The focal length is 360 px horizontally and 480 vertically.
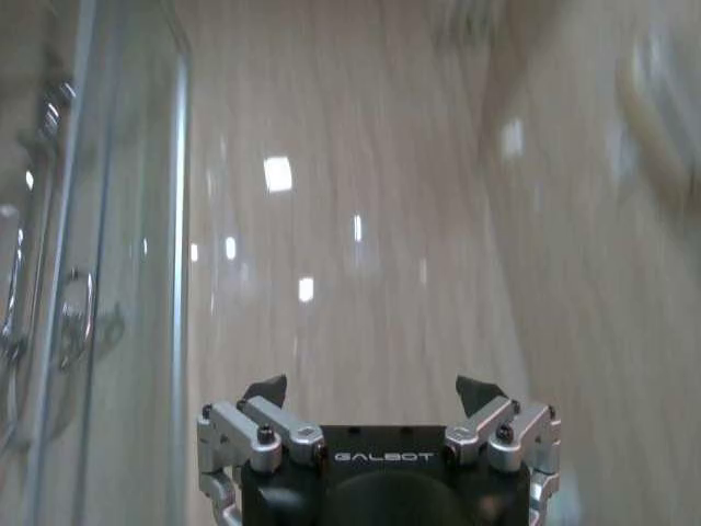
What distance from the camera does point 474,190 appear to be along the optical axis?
968 mm

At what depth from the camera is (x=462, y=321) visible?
88.9cm

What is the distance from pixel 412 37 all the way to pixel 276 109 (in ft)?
1.469

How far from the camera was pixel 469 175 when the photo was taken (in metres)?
0.977

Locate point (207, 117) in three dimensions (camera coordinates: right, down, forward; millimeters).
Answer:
(-424, -320, 1016)

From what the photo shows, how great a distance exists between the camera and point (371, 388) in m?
0.850

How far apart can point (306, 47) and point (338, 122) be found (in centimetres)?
22.4

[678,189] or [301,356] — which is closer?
[678,189]

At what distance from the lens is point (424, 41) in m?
1.086

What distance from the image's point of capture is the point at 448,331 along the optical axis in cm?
88.2

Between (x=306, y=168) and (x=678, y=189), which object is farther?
(x=306, y=168)

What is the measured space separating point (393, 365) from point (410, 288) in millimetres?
152

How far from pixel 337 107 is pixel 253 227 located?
1.161 ft

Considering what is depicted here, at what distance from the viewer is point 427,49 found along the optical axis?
107.9cm

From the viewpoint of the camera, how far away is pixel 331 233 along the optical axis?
938 millimetres

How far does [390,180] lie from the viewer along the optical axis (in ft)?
3.191

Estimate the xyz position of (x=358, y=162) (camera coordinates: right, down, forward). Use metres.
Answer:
(0.010, -0.216, 0.984)

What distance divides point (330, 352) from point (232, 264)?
30.6cm

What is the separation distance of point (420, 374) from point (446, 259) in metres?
0.234

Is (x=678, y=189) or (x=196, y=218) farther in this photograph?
(x=196, y=218)

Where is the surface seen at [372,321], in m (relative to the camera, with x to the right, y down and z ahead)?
(0.044, 0.103, 0.888)
